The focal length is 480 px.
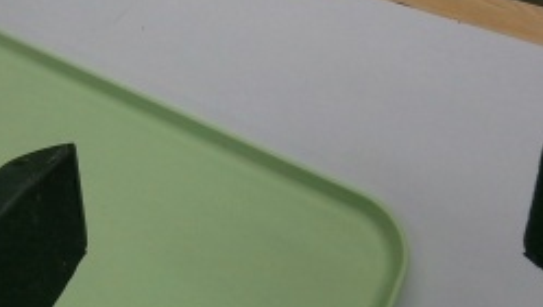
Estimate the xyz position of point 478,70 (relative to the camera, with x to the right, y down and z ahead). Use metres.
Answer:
(0.145, -0.058, 0.333)

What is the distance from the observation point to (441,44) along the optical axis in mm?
351

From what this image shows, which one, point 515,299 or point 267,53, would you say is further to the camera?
point 267,53

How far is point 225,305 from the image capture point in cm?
21.8

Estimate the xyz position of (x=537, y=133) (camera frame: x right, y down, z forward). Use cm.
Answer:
(16.5, -1.2, 29.6)

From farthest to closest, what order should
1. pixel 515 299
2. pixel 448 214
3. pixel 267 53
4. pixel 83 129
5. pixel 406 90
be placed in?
pixel 267 53
pixel 406 90
pixel 83 129
pixel 448 214
pixel 515 299

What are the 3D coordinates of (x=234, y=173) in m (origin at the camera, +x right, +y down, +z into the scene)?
(-0.021, 0.011, 0.267)

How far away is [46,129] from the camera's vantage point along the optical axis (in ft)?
0.929

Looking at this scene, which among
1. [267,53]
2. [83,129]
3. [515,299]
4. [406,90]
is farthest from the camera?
[267,53]

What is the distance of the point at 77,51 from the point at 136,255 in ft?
0.577

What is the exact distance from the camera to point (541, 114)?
0.307 m

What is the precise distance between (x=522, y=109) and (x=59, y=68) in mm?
305

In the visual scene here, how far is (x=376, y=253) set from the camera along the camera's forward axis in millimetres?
237

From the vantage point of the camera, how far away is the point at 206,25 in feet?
1.176

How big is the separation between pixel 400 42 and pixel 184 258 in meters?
0.226

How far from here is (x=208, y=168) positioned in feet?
0.879

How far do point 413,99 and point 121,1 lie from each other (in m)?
0.241

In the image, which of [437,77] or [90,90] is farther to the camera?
[437,77]

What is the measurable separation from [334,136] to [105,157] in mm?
136

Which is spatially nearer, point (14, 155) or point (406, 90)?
point (14, 155)

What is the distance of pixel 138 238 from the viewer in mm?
239

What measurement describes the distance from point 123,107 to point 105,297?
0.123 meters

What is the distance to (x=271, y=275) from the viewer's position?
0.751ft
